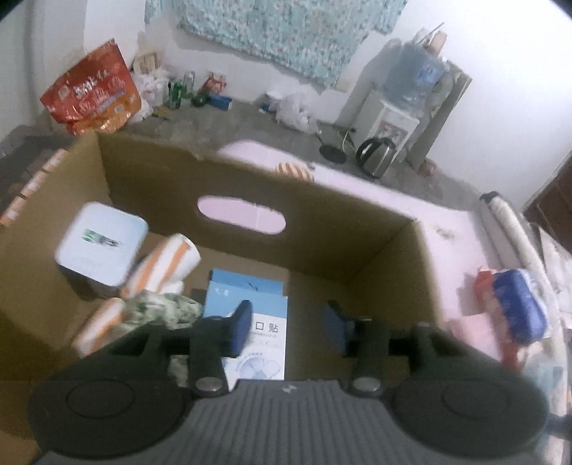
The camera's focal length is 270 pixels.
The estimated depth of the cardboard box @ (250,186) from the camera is 8.2 in.
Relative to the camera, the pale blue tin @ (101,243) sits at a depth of 6.6 in.
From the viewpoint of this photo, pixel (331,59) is 48.2 in away.
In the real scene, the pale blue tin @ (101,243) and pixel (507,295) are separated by 19.2 in, point to point.
